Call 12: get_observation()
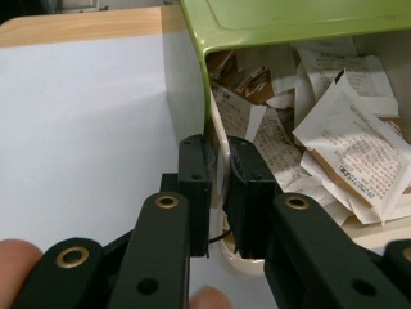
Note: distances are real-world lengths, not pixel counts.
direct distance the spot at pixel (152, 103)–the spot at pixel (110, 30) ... 145 millimeters
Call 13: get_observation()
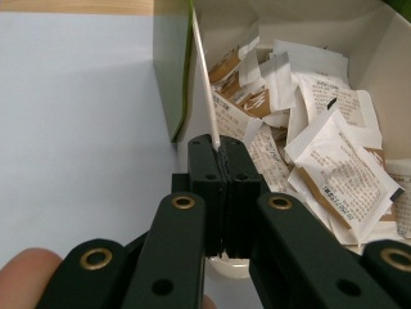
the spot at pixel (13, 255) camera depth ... 164 millimeters
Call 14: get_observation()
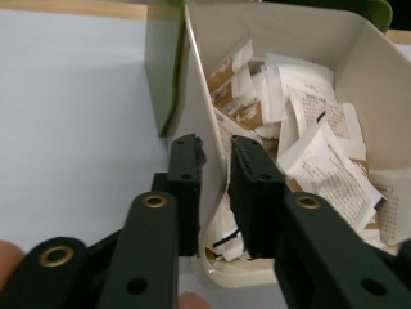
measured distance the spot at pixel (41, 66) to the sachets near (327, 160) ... 274 millimeters
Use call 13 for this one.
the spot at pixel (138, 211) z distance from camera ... 195 millimeters
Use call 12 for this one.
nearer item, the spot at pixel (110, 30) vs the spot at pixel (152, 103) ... the spot at pixel (152, 103)
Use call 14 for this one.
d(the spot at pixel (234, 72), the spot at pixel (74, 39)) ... 236 millimeters
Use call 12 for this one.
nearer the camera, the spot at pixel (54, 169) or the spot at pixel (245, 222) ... the spot at pixel (245, 222)
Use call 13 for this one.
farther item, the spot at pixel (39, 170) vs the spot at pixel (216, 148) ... the spot at pixel (39, 170)
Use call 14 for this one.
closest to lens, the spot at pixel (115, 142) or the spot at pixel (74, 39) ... the spot at pixel (115, 142)
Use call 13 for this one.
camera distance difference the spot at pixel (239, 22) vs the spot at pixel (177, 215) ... 146 millimeters
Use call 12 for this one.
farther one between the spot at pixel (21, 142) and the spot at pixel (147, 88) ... the spot at pixel (147, 88)
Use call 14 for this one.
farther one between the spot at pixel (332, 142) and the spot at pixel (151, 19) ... the spot at pixel (151, 19)
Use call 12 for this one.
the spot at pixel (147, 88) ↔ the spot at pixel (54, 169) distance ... 110 millimeters
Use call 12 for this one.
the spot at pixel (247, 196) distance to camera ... 79 millimeters
